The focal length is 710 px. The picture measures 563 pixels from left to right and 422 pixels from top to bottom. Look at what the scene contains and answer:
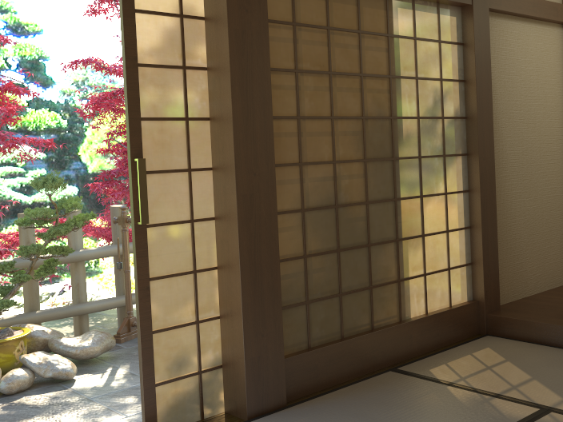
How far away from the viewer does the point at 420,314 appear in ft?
14.8

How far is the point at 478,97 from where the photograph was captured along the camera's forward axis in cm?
471

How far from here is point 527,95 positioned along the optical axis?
525 cm

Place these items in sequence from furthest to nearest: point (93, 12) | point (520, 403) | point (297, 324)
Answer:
point (93, 12)
point (297, 324)
point (520, 403)

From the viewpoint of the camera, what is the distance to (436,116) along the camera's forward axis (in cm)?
456

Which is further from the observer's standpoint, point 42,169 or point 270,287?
point 42,169

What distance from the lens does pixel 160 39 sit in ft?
11.0

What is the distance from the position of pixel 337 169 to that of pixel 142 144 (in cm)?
118

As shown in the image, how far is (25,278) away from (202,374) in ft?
6.02

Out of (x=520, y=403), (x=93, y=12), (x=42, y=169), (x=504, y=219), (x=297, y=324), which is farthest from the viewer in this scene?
(x=42, y=169)

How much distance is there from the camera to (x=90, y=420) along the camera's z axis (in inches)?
154

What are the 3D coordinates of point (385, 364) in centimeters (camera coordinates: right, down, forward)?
(61, 91, 422)

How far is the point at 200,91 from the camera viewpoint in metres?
3.51

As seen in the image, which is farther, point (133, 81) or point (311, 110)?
point (311, 110)

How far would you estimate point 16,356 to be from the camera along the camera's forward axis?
480 centimetres

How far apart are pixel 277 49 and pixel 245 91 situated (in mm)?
394

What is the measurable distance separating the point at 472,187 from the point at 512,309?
0.90 metres

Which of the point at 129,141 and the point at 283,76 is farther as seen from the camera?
the point at 283,76

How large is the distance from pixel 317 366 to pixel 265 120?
4.46 feet

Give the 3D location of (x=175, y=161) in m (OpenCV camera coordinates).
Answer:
(-0.51, -0.24, 3.43)

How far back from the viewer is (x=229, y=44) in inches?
132

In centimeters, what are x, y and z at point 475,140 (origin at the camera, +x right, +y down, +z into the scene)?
(131, -48, 473)

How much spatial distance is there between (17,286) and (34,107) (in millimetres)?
4733
